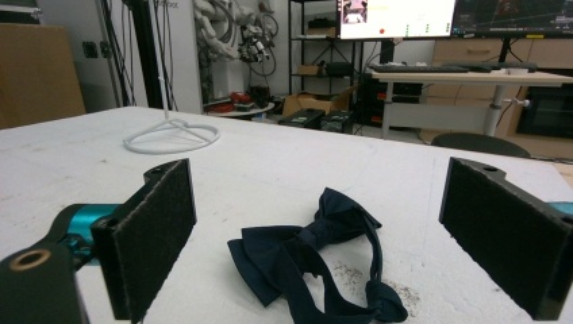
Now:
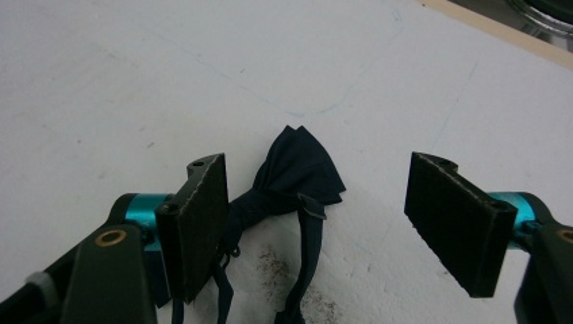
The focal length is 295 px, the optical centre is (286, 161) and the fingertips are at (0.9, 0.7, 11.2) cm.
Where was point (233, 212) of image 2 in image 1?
[308, 231]
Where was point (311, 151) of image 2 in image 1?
[346, 200]
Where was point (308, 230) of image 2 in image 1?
[371, 229]
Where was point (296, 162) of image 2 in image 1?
[340, 203]
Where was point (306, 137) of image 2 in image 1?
[340, 193]
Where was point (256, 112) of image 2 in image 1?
[296, 196]
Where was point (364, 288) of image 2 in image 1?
[426, 275]
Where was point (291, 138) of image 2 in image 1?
[331, 193]
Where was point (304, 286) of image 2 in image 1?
[380, 262]
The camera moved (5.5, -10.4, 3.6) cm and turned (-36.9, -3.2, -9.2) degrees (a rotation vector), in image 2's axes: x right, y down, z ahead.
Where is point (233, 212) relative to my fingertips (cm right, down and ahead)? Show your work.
Same point in image 1: (308, 231)
Lens distortion: small
Without the rotation = (308, 231) rotated by (36.9, 3.2, 9.2) degrees = (331, 38)
Parallax in y = 38 − 212 = -174 px
Pixels from centre = 38 − 161 = -123 px
Depth = (focal length × move down − pixels from centre × move ahead) ÷ parallax = (295 × (-10.4) − (-123) × 3.6) ÷ (-174) = (-3068 − (-442.8)) ÷ (-174) = -2625.2 ÷ (-174) = 15.1 cm
Right of the camera = (x − centre x) × depth ÷ focal length = (233 − 286) × 15.1 ÷ 295 = -2.7 cm
Down from the camera = (y − centre y) × depth ÷ focal length = (212 − 161) × 15.1 ÷ 295 = 2.6 cm
From the fingertips = (right, down, depth) − fingertips = (-2.7, 2.6, 15.1) − (0.9, 0.7, 11.2) = (-3.6, 1.9, 3.9) cm
If I closed now, would that point be between the fingertips? no
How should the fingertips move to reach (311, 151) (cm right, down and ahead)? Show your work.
Same point in image 1: (346, 200)
Lens distortion: small
Without the rotation = (346, 200) rotated by (36.9, 3.2, 9.2) degrees = (382, 8)
Parallax in y = 8 − 151 = -143 px
Pixels from centre = 8 − 161 = -153 px
Depth = (focal length × move down − pixels from centre × move ahead) ÷ parallax = (295 × (-10.4) − (-153) × 3.6) ÷ (-143) = (-3068 − (-550.8)) ÷ (-143) = -2517.2 ÷ (-143) = 17.6 cm
Right of the camera = (x − centre x) × depth ÷ focal length = (311 − 286) × 17.6 ÷ 295 = 1.5 cm
Down from the camera = (y − centre y) × depth ÷ focal length = (151 − 161) × 17.6 ÷ 295 = -0.6 cm
From the fingertips = (right, down, depth) − fingertips = (1.5, -0.6, 17.6) − (0.9, 0.7, 11.2) = (0.6, -1.3, 6.4) cm
If I closed now, would that point be between the fingertips? no
